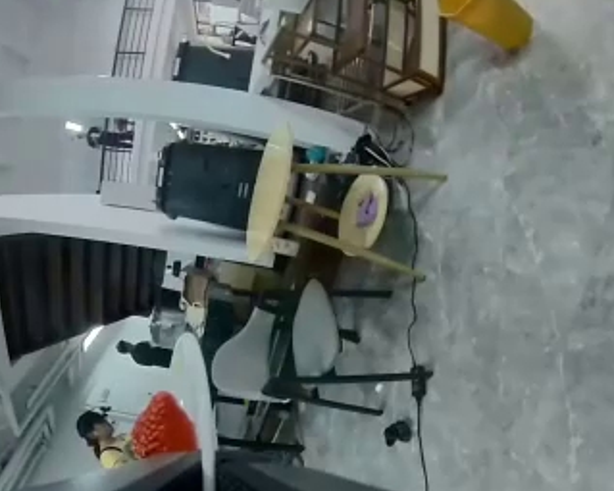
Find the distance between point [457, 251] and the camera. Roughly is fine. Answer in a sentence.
Along the camera's viewing axis, point [457, 251] is 113 centimetres out.
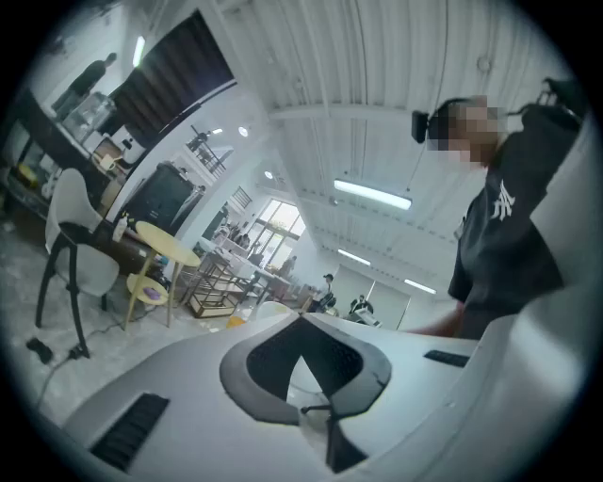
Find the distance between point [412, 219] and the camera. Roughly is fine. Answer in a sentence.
Along the camera's viewing axis, point [412, 219] is 218 centimetres out.
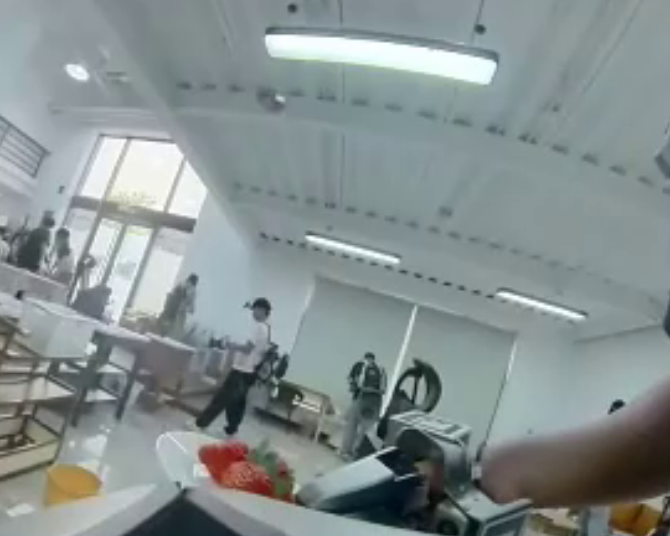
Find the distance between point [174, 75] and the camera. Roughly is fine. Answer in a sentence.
Along the camera's viewing axis, point [174, 75] is 259 centimetres out.
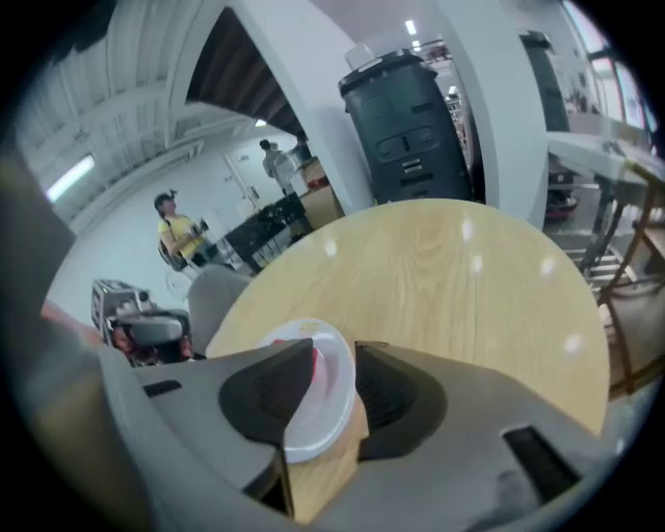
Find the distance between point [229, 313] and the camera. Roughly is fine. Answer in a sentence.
Along the camera's viewing axis, point [229, 313] is 31 centimetres out.
